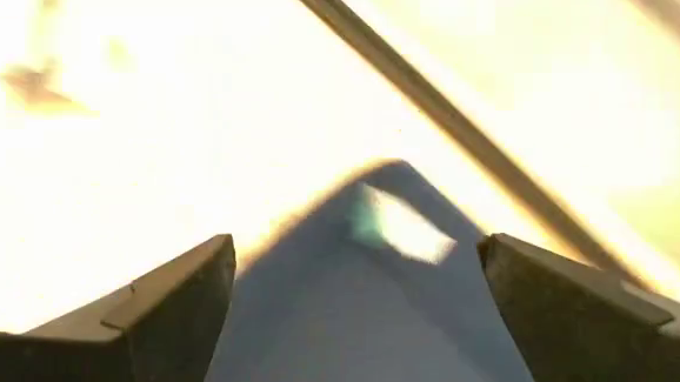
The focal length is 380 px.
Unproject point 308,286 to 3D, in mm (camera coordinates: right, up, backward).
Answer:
(-24, -73, -291)

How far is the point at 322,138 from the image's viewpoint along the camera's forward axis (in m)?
0.31

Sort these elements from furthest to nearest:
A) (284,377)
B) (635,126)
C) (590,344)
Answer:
1. (635,126)
2. (284,377)
3. (590,344)

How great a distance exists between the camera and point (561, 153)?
34.5 centimetres

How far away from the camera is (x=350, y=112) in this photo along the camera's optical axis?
12.53 inches

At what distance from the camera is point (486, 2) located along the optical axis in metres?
0.36

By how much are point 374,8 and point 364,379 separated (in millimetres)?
302

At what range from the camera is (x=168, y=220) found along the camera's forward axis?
29.2 cm

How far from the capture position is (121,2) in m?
0.32

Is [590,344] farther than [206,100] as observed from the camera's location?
No

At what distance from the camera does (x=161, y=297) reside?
65mm

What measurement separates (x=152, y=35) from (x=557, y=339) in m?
0.35

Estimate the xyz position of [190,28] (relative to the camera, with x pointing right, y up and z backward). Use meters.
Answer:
(-0.129, 0.140, -0.321)

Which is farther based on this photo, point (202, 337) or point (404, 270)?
point (404, 270)

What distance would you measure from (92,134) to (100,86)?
0.04 m

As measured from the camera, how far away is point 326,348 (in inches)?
11.17

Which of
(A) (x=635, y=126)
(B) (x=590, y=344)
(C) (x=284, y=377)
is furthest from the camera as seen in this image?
(A) (x=635, y=126)

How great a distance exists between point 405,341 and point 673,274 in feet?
0.79

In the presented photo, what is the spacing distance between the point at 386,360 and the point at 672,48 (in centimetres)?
39.4

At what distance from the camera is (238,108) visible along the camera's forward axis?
1.023 ft

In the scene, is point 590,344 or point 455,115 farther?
point 455,115

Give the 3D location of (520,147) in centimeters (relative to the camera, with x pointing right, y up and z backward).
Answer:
(14.8, 3.6, -31.6)

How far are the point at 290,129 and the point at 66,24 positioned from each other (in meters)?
0.21
